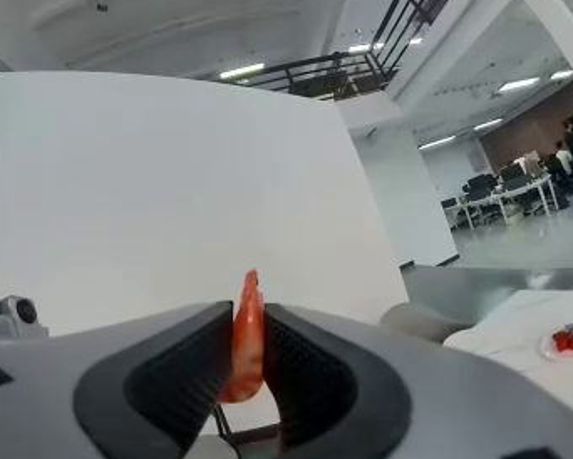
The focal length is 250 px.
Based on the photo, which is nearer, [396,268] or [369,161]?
[396,268]

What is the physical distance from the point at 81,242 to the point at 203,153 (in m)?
0.904

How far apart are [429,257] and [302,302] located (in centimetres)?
422.9

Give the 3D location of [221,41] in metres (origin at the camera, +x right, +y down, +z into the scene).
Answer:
(-1.499, -4.571, 4.969)

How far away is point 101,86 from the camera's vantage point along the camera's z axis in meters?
1.346

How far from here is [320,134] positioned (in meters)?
1.650

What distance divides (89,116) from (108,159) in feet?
1.340

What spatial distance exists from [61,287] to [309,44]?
675.5 centimetres

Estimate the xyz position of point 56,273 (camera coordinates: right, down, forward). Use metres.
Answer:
(-1.291, 0.311, 1.117)

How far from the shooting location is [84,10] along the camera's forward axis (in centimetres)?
272.5

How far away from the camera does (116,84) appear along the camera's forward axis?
1375 mm

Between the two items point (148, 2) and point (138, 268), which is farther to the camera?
point (148, 2)

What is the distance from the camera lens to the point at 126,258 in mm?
1241

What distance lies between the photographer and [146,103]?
4.623 feet

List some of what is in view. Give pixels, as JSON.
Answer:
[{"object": "orange shrimp", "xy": [245, 344]}, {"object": "plate", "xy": [550, 349]}]

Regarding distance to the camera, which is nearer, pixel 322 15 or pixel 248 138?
pixel 248 138

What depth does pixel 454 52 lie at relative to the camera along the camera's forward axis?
2.095m

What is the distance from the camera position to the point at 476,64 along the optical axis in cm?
282.0
